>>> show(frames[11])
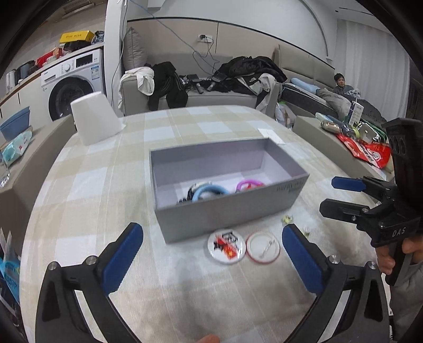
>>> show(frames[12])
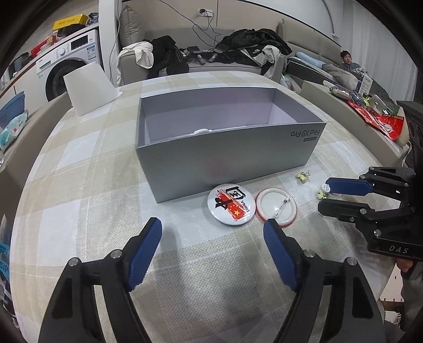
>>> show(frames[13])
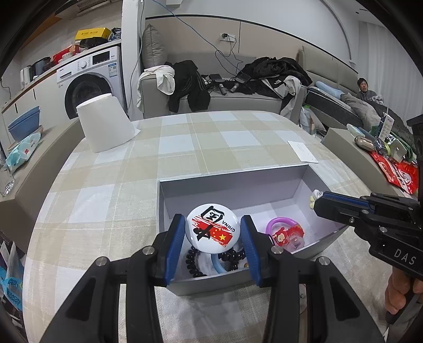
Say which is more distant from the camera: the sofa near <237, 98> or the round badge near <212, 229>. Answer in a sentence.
Of the sofa near <237, 98> and the round badge near <212, 229>, the more remote from the camera is the sofa.
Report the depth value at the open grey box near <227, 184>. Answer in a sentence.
As far as I can tell, the open grey box near <227, 184> is 17.4 cm from the camera.
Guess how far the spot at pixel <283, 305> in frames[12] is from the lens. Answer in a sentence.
From where the picture was taken, the spot at pixel <283, 305> in frames[12] is about 8.5 cm away.
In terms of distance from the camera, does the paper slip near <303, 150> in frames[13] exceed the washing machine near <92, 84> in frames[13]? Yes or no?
No.
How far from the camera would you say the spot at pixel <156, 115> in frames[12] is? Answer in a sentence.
The camera is separated from the spot at pixel <156, 115> in frames[12] by 17.2 cm.
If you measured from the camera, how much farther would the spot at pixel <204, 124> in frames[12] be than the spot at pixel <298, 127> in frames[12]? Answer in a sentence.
The spot at pixel <204, 124> in frames[12] is more remote from the camera than the spot at pixel <298, 127> in frames[12] by 8.0 cm.
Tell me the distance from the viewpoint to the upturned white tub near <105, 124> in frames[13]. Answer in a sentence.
As far as I can tell, the upturned white tub near <105, 124> in frames[13] is 28.5 cm from the camera.
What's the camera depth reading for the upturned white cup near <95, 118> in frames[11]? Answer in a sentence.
The distance from the camera to the upturned white cup near <95, 118> in frames[11] is 30.0 cm.
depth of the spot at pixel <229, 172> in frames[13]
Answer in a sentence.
The distance from the camera to the spot at pixel <229, 172> in frames[13] is 16.4 cm.
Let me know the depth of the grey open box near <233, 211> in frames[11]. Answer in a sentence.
Looking through the camera, the grey open box near <233, 211> in frames[11] is about 16.5 cm away.
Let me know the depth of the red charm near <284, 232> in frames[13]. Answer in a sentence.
Seen from the camera, the red charm near <284, 232> in frames[13] lies at a depth of 15.4 cm.
